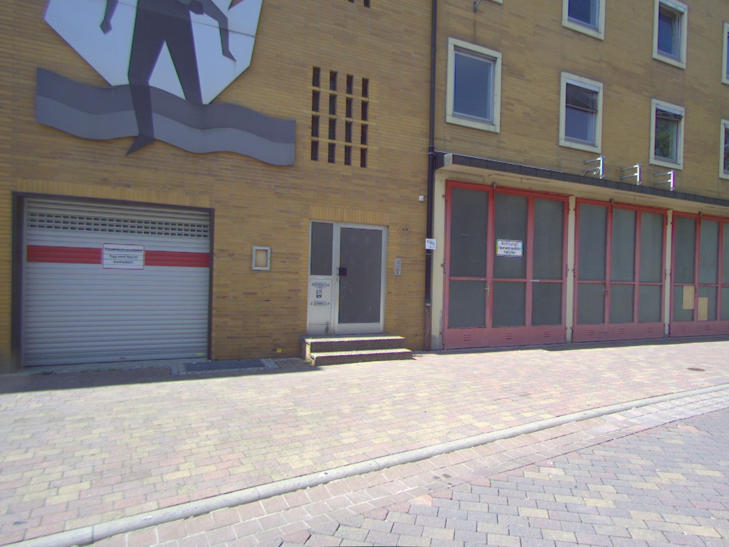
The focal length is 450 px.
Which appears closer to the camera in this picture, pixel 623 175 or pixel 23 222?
pixel 23 222

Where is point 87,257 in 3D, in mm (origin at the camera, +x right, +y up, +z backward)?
(-4282, 230, -7077)

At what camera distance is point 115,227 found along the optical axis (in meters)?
7.23

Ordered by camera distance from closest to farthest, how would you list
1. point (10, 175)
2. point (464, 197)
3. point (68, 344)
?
point (10, 175)
point (68, 344)
point (464, 197)

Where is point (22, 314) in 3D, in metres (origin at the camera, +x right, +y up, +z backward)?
(-5.03, -0.58, -6.74)

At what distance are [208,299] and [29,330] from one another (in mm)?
2525

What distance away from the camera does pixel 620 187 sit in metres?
10.8

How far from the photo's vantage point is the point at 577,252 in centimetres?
1103

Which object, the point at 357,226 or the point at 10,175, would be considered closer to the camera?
the point at 10,175

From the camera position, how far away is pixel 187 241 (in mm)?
7637

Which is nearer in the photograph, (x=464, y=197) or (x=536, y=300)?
(x=464, y=197)

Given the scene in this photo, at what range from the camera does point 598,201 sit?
11.2m

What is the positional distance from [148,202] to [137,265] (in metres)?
1.02

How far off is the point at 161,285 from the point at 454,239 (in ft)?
18.6

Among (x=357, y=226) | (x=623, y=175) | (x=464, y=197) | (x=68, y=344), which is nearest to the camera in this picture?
(x=68, y=344)

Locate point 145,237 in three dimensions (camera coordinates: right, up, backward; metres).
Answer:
(-3.57, 0.56, -7.41)

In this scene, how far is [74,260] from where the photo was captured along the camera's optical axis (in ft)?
23.0

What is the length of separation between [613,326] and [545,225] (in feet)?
11.2

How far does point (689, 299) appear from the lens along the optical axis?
42.3 ft

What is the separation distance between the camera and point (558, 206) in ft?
35.0

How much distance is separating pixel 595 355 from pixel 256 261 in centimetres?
674

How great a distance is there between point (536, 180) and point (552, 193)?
1.86 ft

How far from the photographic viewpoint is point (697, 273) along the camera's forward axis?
520 inches
